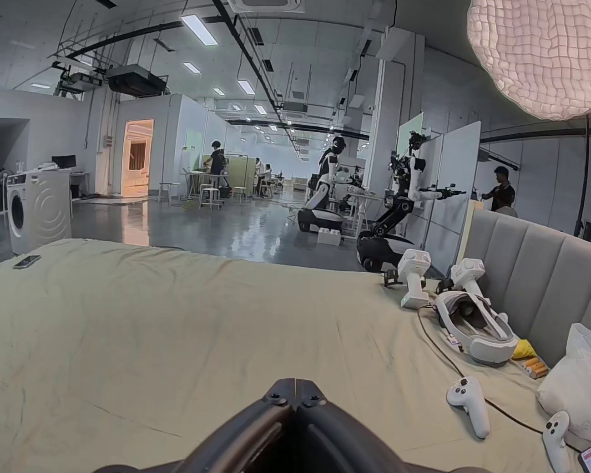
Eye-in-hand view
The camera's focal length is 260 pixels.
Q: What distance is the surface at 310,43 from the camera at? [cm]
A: 557.1 cm
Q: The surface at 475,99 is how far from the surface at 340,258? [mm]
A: 6604 mm
